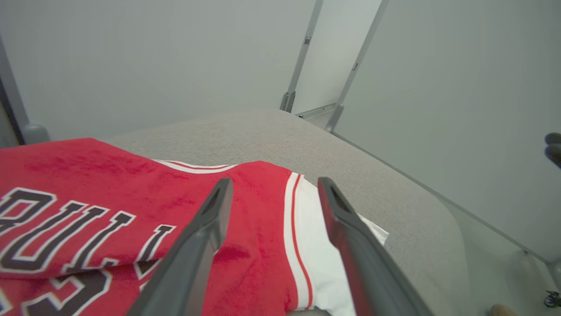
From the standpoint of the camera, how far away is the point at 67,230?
0.135m

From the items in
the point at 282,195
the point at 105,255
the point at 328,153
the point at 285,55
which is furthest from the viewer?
the point at 285,55

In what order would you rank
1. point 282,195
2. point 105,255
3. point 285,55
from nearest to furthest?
point 105,255, point 282,195, point 285,55

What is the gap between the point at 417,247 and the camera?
0.302 meters

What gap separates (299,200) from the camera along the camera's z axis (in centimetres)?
26.0

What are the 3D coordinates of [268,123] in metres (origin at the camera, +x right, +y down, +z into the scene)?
(-0.029, -0.097, 0.470)

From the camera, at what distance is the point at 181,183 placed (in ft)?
0.671

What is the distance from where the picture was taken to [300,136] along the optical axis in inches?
18.73

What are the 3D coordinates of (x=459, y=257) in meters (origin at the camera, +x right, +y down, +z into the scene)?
(0.265, 0.134, 0.310)

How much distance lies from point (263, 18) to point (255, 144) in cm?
61.6

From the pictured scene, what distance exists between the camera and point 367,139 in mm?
1124

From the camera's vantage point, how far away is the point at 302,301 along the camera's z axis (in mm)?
175

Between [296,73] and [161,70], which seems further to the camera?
[296,73]

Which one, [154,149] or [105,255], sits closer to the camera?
[105,255]

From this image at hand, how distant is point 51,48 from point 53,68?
0.133 feet

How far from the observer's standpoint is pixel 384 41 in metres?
0.966

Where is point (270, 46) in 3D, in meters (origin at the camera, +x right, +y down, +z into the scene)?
(-0.043, -0.491, 0.855)

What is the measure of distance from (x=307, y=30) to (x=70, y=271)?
3.652ft

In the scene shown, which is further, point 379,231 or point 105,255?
point 379,231

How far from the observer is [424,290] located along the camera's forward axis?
244 millimetres

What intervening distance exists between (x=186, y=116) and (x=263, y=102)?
401 mm

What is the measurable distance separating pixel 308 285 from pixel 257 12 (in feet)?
2.721

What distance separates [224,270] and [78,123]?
23.69 inches
